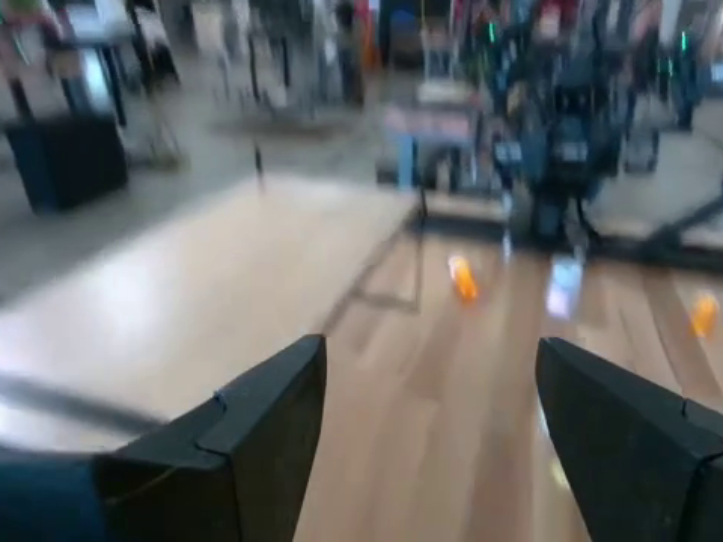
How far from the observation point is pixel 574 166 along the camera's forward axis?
0.58 metres

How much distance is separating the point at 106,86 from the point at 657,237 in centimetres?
442.5

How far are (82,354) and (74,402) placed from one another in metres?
0.04

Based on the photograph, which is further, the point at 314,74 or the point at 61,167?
the point at 314,74

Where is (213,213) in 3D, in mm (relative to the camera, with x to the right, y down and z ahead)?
(-141, -56, 479)

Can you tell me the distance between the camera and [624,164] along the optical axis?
0.54m

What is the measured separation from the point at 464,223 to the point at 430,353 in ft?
1.14

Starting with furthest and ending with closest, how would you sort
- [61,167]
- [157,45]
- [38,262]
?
[157,45] > [61,167] > [38,262]

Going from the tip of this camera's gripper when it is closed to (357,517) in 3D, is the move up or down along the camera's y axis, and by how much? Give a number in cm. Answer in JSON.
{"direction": "down", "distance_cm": 15.9}

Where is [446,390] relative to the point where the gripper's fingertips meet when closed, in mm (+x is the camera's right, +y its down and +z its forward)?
(65, 96, 360)

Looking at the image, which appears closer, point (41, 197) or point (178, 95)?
point (41, 197)

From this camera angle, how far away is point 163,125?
4.91 m

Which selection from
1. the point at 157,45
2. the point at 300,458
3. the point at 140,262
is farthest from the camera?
the point at 157,45

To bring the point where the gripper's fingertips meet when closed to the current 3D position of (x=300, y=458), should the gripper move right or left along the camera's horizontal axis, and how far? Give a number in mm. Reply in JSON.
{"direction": "left", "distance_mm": 29}

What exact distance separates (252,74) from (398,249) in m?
5.18

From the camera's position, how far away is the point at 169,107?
5215 mm

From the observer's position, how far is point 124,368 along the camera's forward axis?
10.71 inches

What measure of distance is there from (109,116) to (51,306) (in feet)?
11.24

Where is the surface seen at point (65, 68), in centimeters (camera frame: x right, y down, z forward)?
(-204.4, -140.5, 351.9)

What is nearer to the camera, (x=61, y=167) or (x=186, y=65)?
(x=61, y=167)

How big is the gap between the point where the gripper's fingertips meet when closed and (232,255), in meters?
0.31

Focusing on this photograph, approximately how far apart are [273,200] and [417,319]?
21.5cm

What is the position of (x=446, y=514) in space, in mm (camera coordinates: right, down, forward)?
(63, 178, 351)

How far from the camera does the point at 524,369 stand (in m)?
0.49

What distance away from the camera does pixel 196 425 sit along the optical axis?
0.07m

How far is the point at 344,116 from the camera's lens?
17.376ft

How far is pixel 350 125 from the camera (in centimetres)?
508.2
